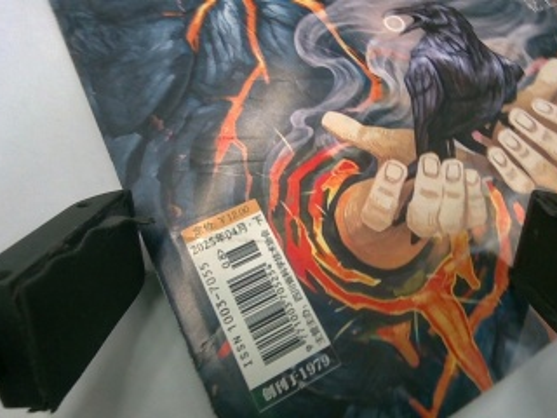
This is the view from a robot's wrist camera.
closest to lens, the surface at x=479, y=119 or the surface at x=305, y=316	the surface at x=305, y=316
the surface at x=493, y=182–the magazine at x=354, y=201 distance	4cm
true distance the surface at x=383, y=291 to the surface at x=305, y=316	2cm
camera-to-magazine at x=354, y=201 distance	10cm
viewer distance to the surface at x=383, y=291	9cm
